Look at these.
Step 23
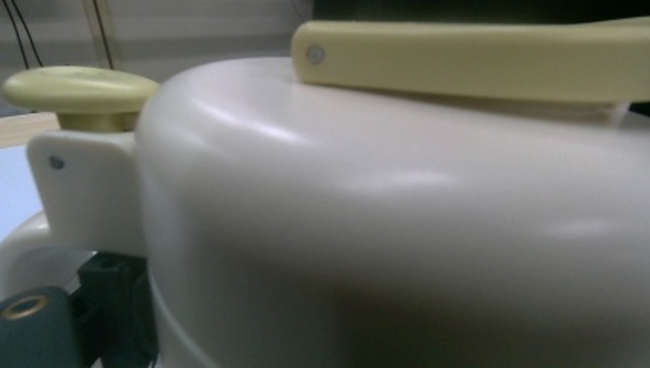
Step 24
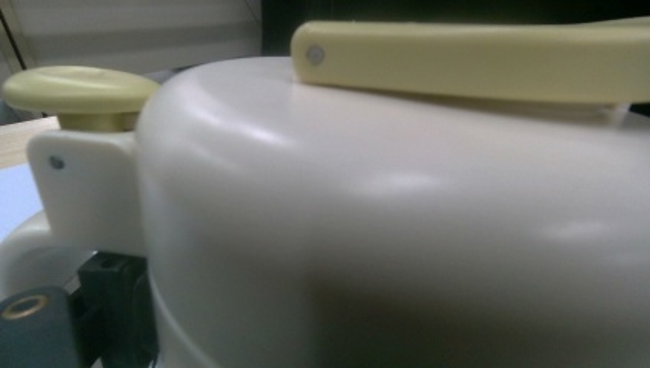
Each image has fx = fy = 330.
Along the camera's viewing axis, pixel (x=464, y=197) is 0.045 m out.
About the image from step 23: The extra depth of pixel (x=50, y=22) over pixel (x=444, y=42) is 0.989 m.
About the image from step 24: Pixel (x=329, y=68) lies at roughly 0.065 m from the camera.
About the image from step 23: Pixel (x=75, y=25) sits 1.095 m from the camera.
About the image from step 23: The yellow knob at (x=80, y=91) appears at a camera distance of 0.065 m.
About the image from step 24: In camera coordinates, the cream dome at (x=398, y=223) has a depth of 0.045 m.
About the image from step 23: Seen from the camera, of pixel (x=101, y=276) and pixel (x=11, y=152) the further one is pixel (x=11, y=152).
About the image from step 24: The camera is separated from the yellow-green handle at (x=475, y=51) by 0.055 m.
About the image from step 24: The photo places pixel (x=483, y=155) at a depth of 0.049 m.
